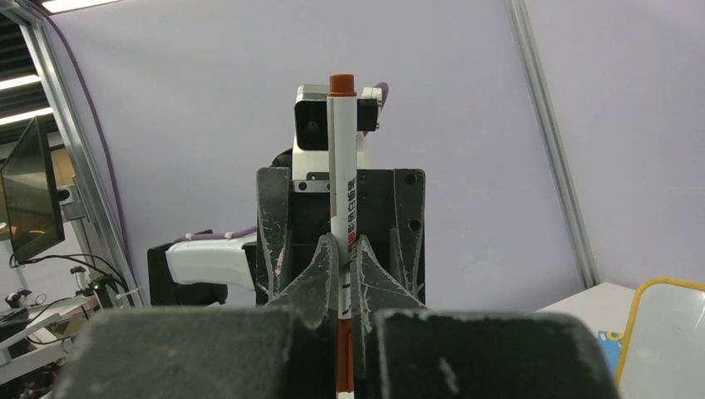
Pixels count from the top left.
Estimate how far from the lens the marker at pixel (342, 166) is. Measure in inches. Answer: Around 5 in.
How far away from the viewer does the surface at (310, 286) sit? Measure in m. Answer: Somewhere near 0.09 m.
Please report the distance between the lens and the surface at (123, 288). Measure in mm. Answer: I'd estimate 725 mm.
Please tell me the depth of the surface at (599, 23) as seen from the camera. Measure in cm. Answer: Estimated at 70 cm.
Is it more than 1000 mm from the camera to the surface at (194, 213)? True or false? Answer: false
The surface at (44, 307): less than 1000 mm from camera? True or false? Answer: true
